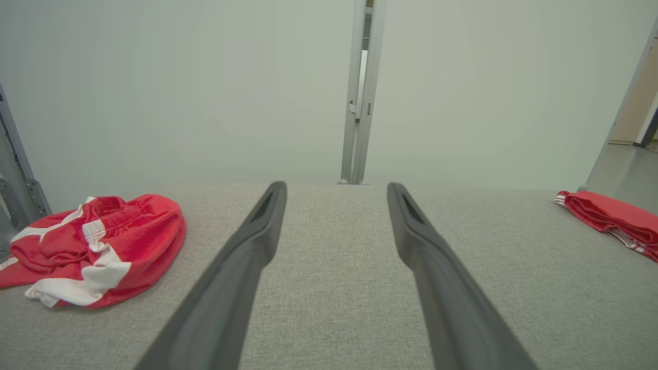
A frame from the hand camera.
farthest of the crumpled garment at <112, 241> and pixel <495, 57> - pixel <495, 57>
distance camera to pixel <310, 308> - 251 mm
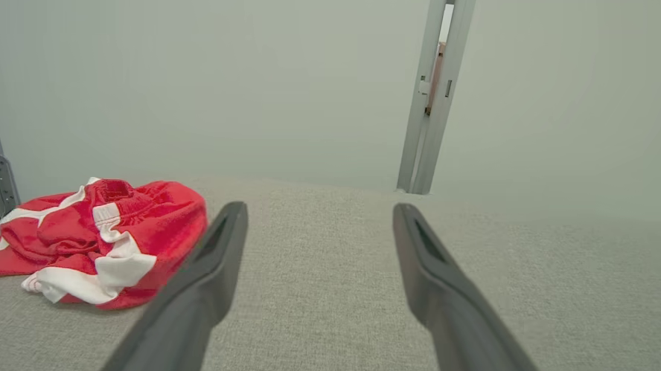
farthest of pixel <379, 308> and pixel <271, 232> - pixel <271, 232>
distance camera to the garment at <93, 239> - 306 mm
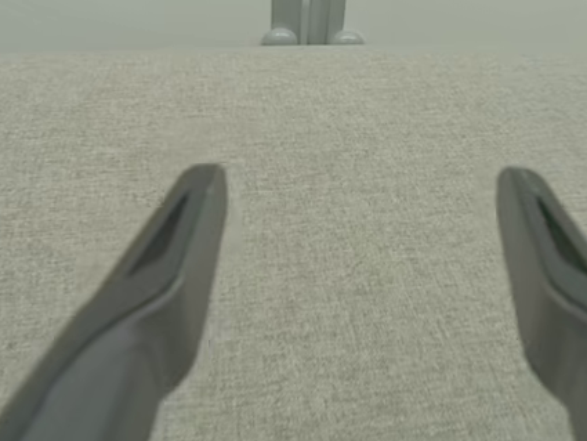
farthest of pixel <464, 318> and pixel <359, 102> - pixel <359, 102>
distance camera to pixel <412, 299> - 226 mm
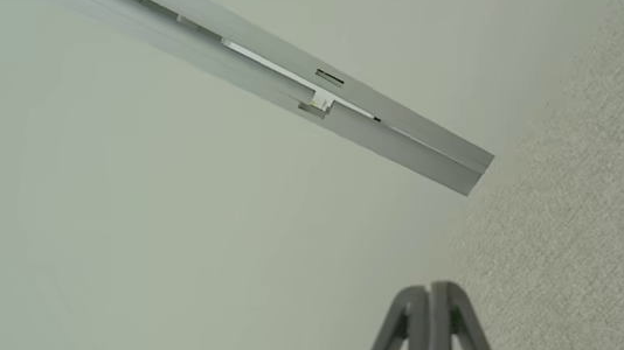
farthest of pixel <34, 131> and pixel <394, 5> - pixel <34, 131>
distance camera to pixel <545, 230> - 299 mm
